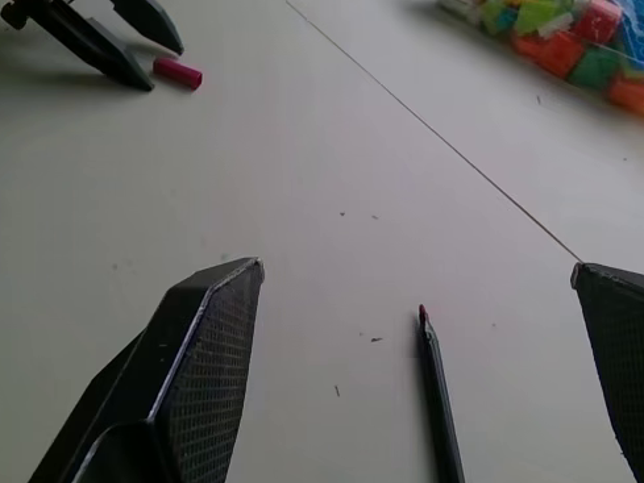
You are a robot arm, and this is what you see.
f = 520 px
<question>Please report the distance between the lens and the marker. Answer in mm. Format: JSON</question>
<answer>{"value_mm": 237}</answer>
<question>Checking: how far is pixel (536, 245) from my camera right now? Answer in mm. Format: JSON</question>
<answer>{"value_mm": 353}</answer>
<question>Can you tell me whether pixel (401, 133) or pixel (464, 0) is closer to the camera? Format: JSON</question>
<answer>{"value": "pixel (401, 133)"}</answer>
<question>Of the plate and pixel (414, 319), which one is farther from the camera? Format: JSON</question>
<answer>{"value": null}</answer>
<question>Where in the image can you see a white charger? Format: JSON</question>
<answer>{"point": null}</answer>
